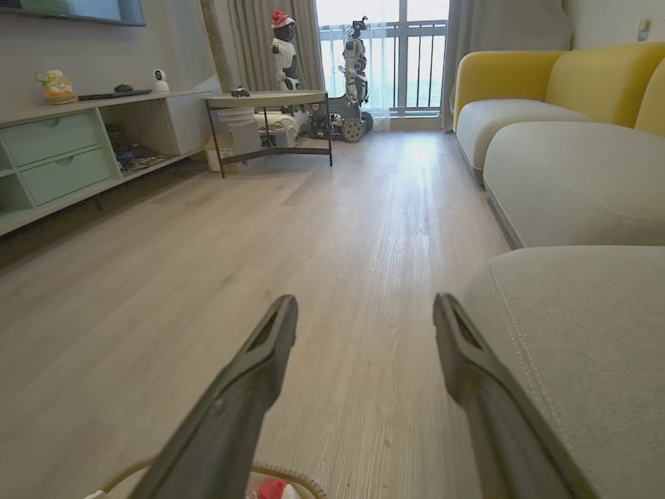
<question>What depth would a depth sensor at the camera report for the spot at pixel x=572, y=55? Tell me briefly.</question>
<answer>2.00m or so.</answer>
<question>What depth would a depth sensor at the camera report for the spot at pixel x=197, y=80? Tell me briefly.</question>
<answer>2.81m or so.</answer>
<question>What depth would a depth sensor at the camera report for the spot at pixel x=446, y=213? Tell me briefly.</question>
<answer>1.50m or so.</answer>
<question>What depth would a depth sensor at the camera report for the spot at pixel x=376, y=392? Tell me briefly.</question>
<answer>0.70m or so.</answer>
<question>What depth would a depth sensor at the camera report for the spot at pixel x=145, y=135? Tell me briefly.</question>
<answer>2.12m or so.</answer>
